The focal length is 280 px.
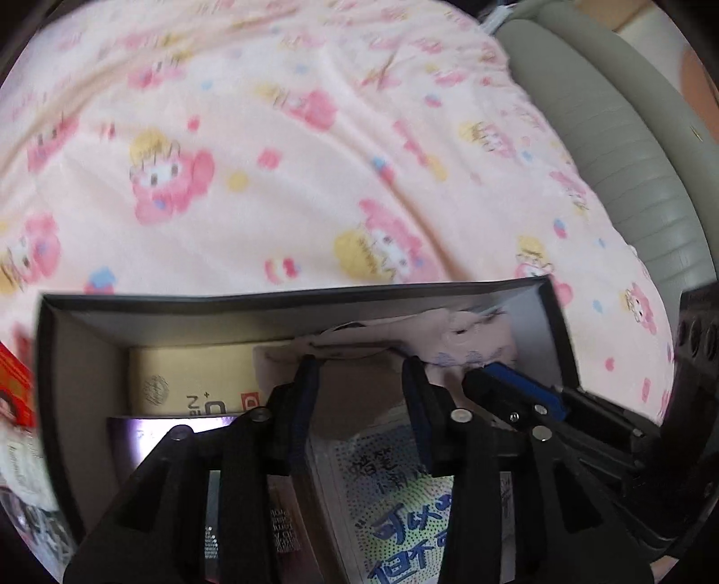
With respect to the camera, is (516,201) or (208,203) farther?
(516,201)

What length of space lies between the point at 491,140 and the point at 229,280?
1.539 ft

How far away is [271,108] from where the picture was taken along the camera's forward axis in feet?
0.774

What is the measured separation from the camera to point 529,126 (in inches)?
18.45

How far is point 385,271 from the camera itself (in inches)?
8.98

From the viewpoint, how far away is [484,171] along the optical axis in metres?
0.343

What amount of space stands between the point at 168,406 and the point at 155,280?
0.285ft

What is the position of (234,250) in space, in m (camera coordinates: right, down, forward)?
(-0.091, -0.033, 0.186)

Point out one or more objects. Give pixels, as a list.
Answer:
- red packet [14, 387]

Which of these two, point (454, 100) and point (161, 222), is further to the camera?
point (454, 100)

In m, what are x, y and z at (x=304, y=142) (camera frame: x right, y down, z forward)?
(-0.053, -0.151, 0.240)

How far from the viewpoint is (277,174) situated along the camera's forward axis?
21.7 cm

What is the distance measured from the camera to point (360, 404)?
0.538ft

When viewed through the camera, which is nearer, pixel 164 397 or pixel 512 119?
pixel 164 397

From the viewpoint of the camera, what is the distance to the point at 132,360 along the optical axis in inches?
5.30

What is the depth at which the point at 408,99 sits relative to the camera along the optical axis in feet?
1.147

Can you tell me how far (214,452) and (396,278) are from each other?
19.0 cm

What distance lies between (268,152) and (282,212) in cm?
6.8
